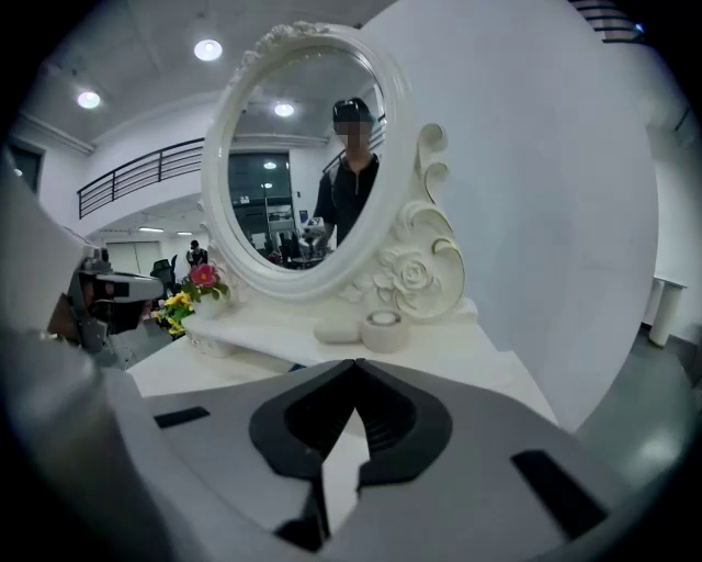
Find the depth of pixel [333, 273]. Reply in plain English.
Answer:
Somewhere near 28.8 centimetres.
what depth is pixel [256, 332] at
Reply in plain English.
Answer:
It's about 30.2 centimetres away.
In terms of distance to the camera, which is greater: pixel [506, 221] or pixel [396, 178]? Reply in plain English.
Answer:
It's pixel [506, 221].
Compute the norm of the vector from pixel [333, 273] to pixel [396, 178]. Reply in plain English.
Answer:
It comes to 18.4 centimetres.
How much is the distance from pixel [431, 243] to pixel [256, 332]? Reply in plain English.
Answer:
Estimated: 36.5 centimetres.
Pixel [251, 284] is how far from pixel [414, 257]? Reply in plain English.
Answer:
Somewhere around 35.7 centimetres.
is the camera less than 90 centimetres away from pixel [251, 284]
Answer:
yep
